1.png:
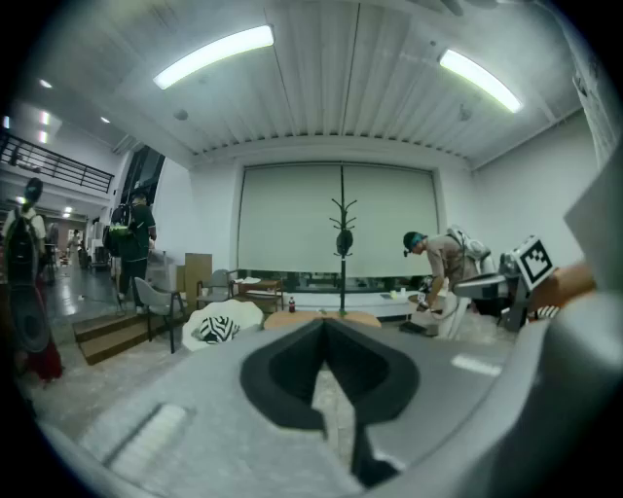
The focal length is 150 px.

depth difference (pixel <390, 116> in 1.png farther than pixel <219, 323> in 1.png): 1 ft
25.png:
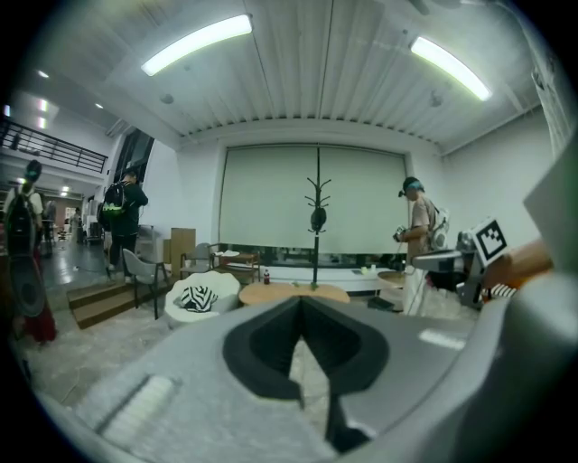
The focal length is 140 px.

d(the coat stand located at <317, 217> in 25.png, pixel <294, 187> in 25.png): 3 ft
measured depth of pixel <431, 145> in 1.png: 6 ft
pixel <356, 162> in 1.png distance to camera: 7 ft
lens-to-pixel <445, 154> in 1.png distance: 6 ft
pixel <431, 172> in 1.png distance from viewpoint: 7 ft
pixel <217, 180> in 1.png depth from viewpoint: 7 ft
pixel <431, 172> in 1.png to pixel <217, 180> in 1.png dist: 13 ft
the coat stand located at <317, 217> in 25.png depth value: 5 ft
